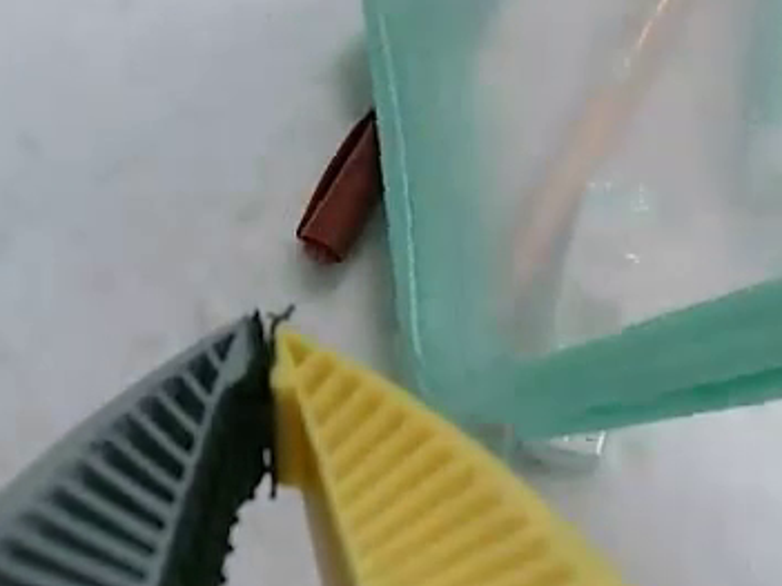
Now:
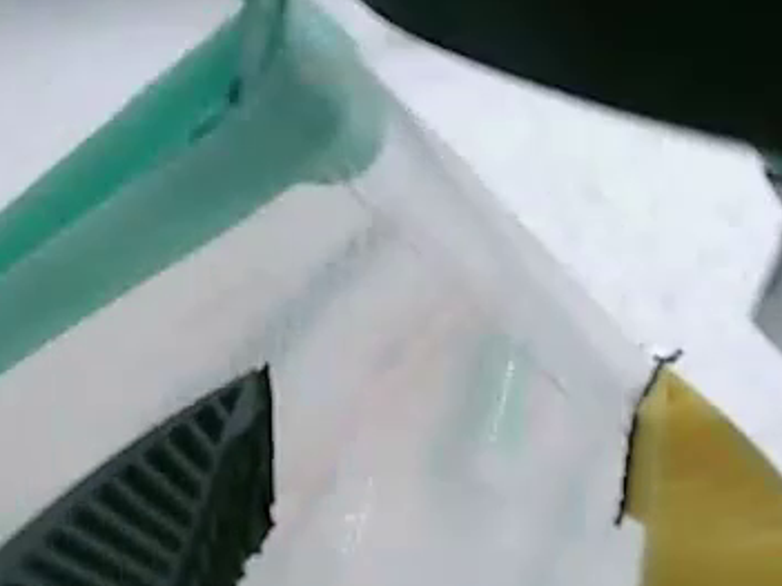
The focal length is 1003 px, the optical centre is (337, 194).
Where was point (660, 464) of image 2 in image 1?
moved
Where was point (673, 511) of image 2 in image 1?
moved
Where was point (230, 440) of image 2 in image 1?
on the gripper
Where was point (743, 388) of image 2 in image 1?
out of view
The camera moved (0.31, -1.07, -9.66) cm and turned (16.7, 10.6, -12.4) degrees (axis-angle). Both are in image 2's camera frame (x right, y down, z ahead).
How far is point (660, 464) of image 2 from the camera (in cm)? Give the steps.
Same point in image 1: it moved, so can't triangulate
Depth ≈ 12.1 cm
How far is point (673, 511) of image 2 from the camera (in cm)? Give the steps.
Same point in image 1: it moved, so can't triangulate
Depth ≈ 11.3 cm
